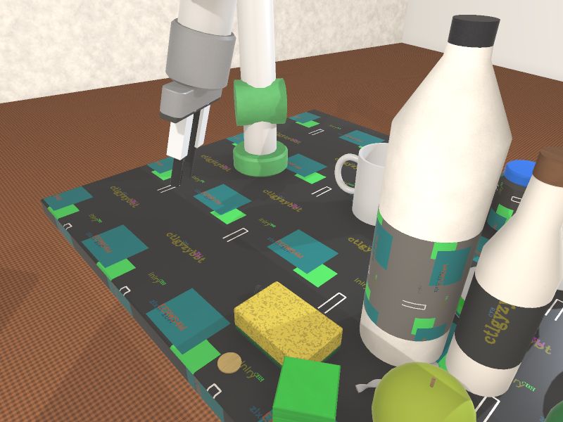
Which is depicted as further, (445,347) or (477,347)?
(445,347)

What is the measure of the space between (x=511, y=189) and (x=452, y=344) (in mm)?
269

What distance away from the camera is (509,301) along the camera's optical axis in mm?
333

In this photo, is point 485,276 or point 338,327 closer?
point 485,276

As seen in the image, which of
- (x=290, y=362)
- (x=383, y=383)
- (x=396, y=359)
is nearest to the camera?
(x=383, y=383)

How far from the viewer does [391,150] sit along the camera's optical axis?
334 millimetres

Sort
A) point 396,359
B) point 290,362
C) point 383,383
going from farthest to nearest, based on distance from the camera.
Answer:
1. point 396,359
2. point 290,362
3. point 383,383

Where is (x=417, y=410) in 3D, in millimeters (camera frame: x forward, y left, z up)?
(308, -99, -145)

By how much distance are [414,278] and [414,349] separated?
0.088 meters

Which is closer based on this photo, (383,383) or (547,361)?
(383,383)

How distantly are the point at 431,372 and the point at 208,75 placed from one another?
1.164 ft

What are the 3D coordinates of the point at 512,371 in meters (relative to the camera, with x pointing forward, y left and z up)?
(0.376, -0.204, -0.142)

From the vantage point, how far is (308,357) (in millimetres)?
392

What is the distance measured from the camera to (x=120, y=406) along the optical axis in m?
1.039

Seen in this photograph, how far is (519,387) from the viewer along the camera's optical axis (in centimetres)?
40.1

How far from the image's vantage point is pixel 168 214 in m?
0.645

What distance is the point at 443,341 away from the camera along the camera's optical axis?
41.3 centimetres

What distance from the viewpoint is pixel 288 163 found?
0.793 m

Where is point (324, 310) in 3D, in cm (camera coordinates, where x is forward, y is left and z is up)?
(48.2, -4.8, -11.3)

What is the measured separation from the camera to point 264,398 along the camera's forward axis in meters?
0.390

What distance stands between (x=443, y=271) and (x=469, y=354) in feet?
0.299

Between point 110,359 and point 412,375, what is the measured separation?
103.6cm

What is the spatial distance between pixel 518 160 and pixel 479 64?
0.365 metres
